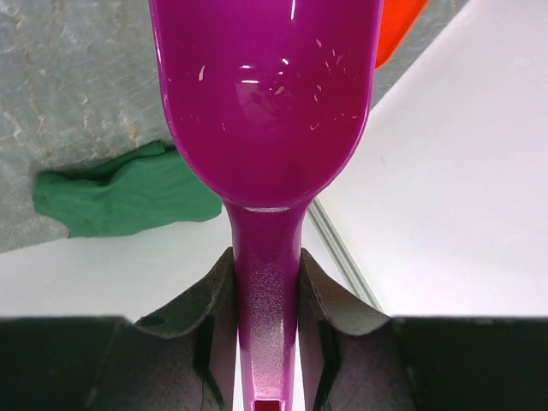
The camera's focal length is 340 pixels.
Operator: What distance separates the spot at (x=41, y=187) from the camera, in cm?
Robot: 35.9
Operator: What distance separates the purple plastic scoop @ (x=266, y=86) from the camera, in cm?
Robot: 9.2
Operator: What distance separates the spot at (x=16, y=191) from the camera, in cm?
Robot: 36.9
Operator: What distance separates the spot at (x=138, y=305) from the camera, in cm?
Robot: 53.6
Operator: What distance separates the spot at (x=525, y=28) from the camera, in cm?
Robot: 42.8
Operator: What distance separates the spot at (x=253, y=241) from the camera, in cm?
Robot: 10.5
